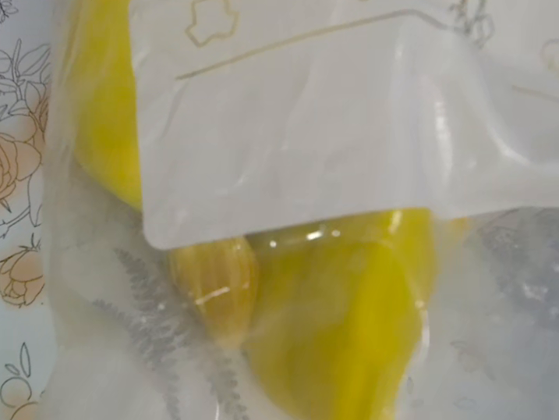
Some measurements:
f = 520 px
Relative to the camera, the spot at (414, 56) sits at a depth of 4.8 inches.
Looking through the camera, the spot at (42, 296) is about 6.5 inches away.
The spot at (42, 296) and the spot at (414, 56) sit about 5.0 inches from each other.
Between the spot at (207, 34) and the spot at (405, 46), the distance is 1.7 inches.
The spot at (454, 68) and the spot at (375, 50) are 0.7 inches apart.
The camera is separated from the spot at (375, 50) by 4.8 inches.
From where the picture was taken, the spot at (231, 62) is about 4.8 inches away.
